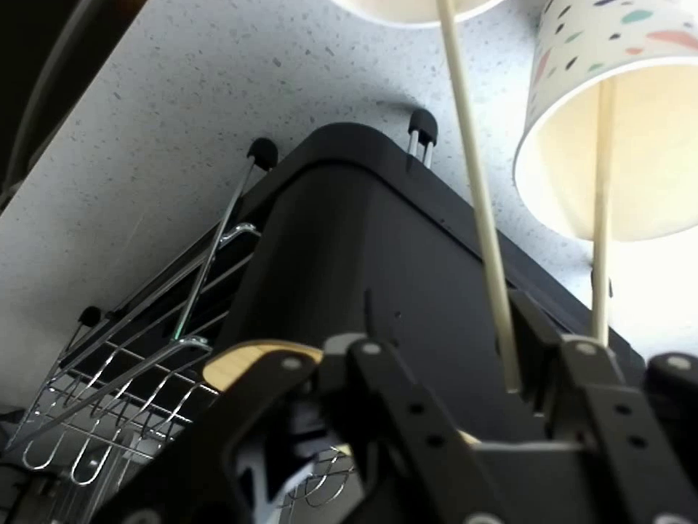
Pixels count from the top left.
How far off is the back cup at (611, 36) from whoever took this picture, in mm? Number only.

190

How far off is the counter at (197, 94) from whoever took this picture, in mm? Number only.

341

How far off is pixel (681, 317) from whoever took this picture, in mm? Number only.

437

How far off is pixel (672, 400) from whoever took this picture, in mm? Number only.

115

How far off is pixel (187, 338) from whoever took this picture, in mm? Number only.

246

How far off is pixel (138, 207) from whoever took this picture, in mm? Number only.

440

From where the camera sits, does pixel (208, 346) lie nearer than pixel (254, 340)?

nope

I'd like the distance from the camera to pixel (532, 41). Report lengths in mm. Number only.

280

